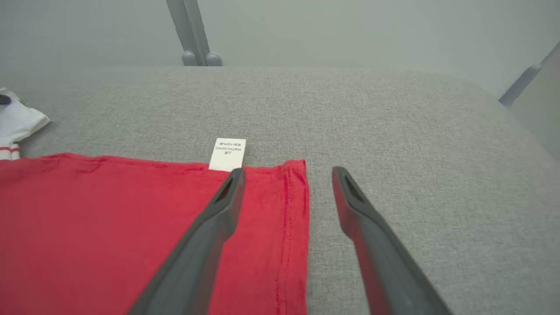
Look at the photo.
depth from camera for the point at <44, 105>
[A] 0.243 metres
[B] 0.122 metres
A
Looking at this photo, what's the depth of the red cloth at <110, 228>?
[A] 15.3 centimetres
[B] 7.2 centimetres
A
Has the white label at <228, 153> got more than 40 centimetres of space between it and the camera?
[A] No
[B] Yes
A
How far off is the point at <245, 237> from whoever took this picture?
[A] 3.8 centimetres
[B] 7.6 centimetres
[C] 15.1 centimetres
C
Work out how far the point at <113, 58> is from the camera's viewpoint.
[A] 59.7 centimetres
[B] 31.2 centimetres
A
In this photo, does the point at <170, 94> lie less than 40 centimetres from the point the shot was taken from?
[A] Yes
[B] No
A
